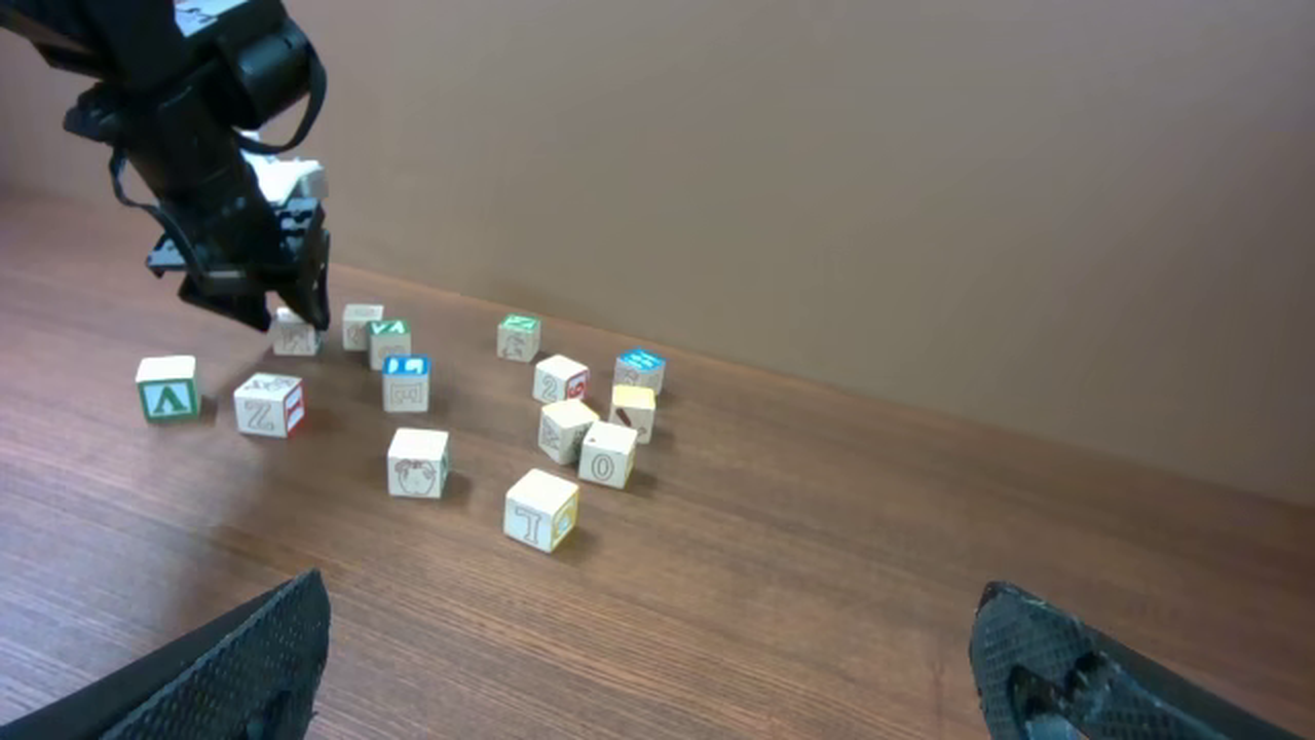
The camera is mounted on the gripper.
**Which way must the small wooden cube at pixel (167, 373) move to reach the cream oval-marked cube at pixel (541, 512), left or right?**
right

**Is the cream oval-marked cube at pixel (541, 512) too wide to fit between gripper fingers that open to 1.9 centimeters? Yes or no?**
yes

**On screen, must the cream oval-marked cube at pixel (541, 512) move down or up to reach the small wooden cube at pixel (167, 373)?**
up

